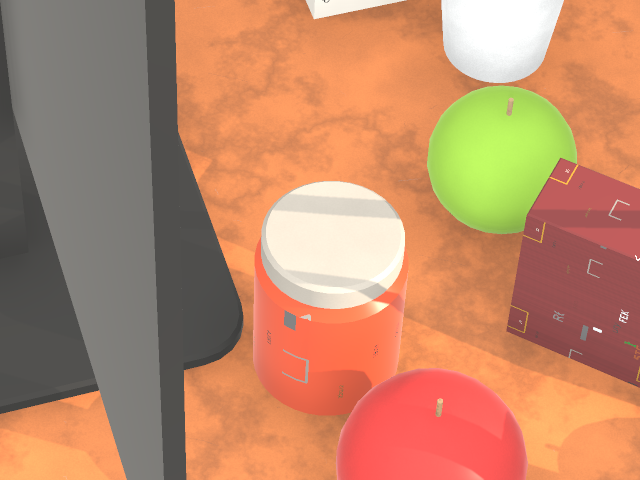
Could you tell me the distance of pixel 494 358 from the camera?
1032 mm

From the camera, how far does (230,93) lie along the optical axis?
1131mm

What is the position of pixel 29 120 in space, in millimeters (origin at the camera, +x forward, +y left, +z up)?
(920, 123, 51)

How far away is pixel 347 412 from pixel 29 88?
0.732 ft

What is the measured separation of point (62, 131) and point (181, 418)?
0.14 metres

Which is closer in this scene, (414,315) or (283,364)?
(283,364)

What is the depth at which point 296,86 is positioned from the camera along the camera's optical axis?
113.6 cm

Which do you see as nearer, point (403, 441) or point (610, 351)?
point (403, 441)

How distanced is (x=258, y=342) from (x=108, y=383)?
0.15m

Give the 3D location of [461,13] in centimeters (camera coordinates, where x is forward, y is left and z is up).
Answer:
(110.7, -7.2, 11.6)

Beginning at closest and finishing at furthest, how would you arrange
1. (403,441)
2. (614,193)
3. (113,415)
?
(113,415) < (403,441) < (614,193)

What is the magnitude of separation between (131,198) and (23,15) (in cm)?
20.5

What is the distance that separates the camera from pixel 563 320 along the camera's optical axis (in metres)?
1.01

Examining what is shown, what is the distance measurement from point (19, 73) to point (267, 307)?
151mm

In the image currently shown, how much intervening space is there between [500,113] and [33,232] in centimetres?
23.4

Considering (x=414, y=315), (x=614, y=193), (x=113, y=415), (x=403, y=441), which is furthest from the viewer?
(x=414, y=315)

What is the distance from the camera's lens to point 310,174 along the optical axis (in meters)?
1.10

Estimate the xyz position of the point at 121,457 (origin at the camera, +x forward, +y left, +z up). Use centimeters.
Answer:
(86.3, 7.9, -8.7)

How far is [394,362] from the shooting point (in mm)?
1002

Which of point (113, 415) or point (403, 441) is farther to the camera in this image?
point (403, 441)

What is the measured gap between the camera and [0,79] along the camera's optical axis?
0.95 metres

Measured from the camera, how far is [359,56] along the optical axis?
45.29 inches

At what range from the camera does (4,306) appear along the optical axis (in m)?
1.03
